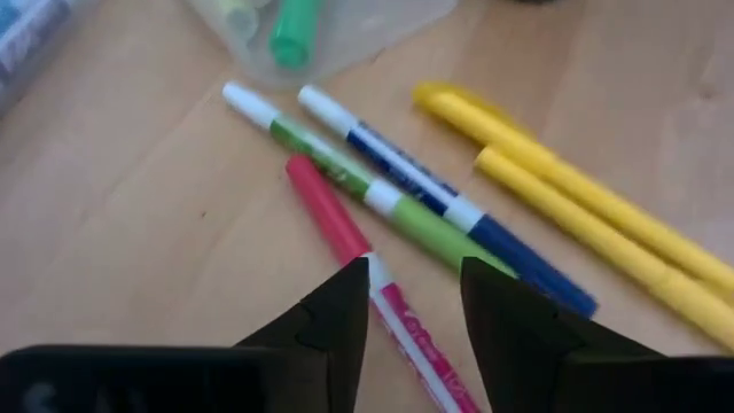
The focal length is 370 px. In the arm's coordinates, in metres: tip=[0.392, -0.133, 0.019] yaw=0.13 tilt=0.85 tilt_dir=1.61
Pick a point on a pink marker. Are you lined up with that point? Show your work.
Pink marker: pixel (343, 234)
Going straight down, the gripper lands at: (395, 291)
Gap right in the image: about -0.019 m
Gap up in the image: about 0.019 m
Image right, in the arm's axes = (cos(yaw), sin(yaw)) = (cos(0.13), sin(0.13)) = (0.992, 0.130)
Image up, in the arm's axes = (-sin(yaw), cos(yaw)) = (-0.130, 0.992)
Move = gap right * image right + gap up * image up = -0.019 * (0.992, 0.130) + 0.019 * (-0.130, 0.992) = (-0.021, 0.016) m
New position = tip + move = (0.392, -0.133) + (-0.021, 0.016) = (0.371, -0.117) m
Length of the move = sqrt((-0.021)^2 + 0.016^2) = 0.026 m
Lined up (within 0.02 m)? 0.026 >= 0.02, so no
